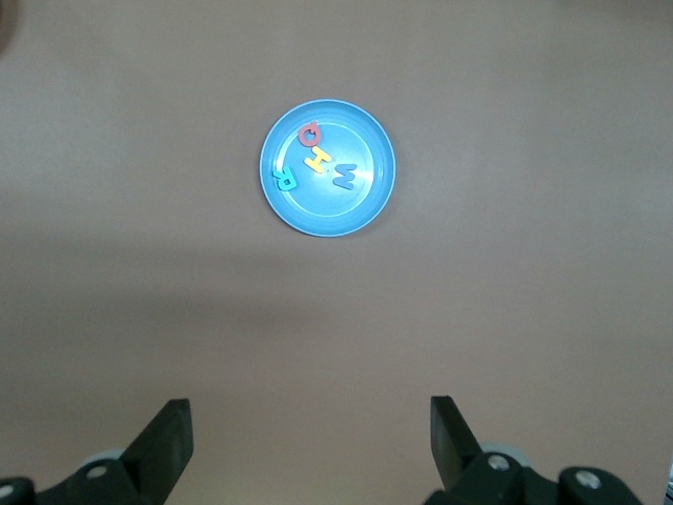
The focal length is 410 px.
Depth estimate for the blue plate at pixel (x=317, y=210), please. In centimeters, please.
About 61.5 cm
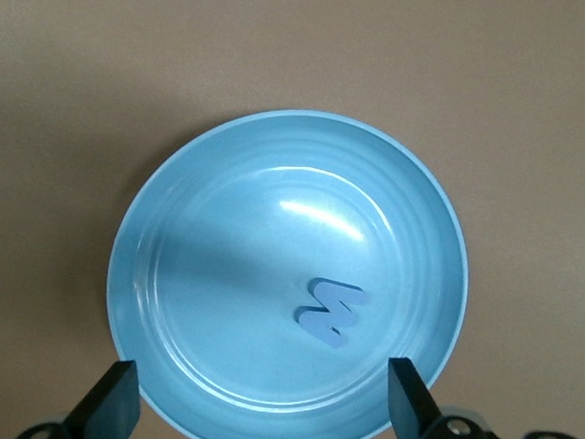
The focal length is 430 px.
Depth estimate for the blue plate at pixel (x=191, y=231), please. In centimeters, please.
About 23.5 cm
